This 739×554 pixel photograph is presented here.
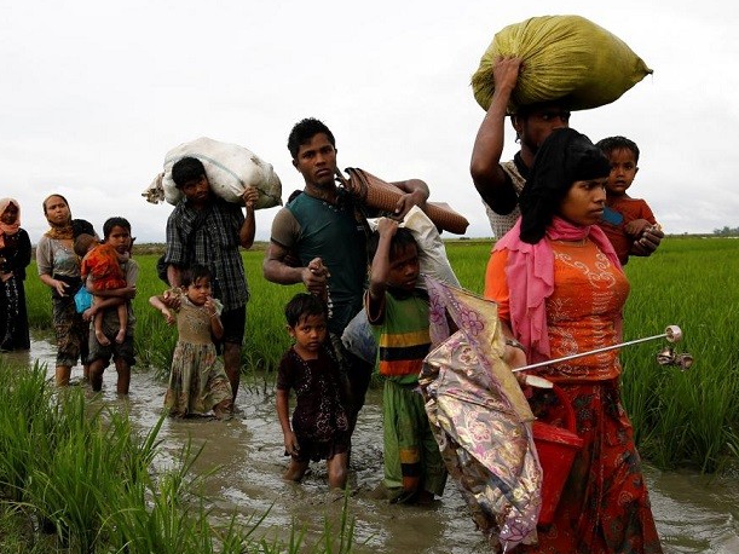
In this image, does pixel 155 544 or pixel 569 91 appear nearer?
pixel 155 544

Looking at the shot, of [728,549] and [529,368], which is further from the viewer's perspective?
[728,549]

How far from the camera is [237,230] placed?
5.15m

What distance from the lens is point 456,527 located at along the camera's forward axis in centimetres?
325

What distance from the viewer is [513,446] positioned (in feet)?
7.99

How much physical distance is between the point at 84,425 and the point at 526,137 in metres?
2.06

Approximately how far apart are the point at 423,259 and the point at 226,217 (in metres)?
2.14

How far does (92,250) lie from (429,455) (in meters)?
3.57

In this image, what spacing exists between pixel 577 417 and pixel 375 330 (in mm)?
1152

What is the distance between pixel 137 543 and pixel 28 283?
486 inches

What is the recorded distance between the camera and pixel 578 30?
8.72 ft

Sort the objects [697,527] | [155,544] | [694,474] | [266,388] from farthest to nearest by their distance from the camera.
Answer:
[266,388]
[694,474]
[697,527]
[155,544]

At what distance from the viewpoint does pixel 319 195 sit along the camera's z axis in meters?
3.84

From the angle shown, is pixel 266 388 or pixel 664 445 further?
pixel 266 388

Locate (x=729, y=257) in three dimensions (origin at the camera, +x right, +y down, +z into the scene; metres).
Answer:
(7.06, -0.38, 16.74)

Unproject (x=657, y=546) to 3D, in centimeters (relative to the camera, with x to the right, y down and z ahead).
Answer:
(91, 86, 265)

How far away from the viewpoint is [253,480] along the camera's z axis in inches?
152

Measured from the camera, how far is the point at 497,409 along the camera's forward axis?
97.1 inches

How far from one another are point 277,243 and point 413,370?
93cm

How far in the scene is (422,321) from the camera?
3.48m

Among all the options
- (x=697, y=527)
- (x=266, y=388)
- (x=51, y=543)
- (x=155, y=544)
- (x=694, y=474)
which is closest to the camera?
(x=155, y=544)

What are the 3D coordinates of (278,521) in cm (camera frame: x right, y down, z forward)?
(-37, 101, 331)

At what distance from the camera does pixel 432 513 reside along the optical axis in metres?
3.40
